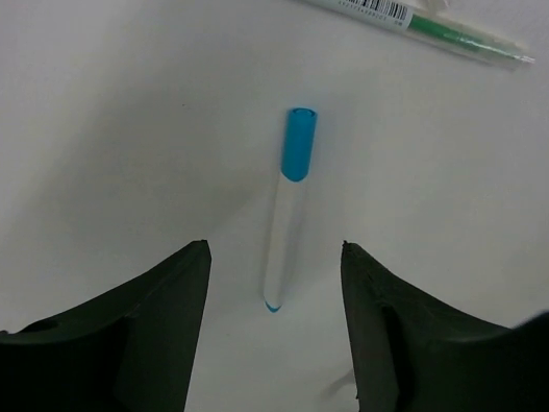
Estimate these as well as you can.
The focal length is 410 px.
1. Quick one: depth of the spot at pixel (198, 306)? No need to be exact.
0.14 m.
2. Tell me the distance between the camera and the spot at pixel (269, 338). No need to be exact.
0.27 m.
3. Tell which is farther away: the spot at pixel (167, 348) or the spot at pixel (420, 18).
The spot at pixel (420, 18).
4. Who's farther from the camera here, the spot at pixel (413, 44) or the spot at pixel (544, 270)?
The spot at pixel (544, 270).
